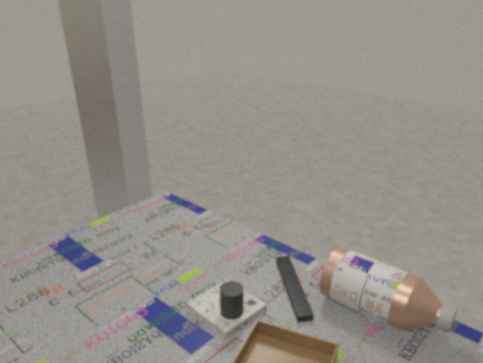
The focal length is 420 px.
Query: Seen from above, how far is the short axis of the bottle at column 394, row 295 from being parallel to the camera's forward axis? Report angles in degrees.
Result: 39 deg
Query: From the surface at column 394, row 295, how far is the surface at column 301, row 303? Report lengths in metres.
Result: 0.114 meters
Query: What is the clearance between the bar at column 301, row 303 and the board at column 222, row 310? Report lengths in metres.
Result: 0.034 meters
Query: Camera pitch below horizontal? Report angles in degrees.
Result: 24 deg
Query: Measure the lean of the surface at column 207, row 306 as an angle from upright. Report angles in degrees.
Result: 89 deg
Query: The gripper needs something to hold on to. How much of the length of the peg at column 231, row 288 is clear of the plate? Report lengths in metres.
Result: 0.036 meters
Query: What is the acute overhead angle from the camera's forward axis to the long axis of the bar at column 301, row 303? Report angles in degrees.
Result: 8 deg
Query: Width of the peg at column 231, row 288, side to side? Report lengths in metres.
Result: 0.029 meters
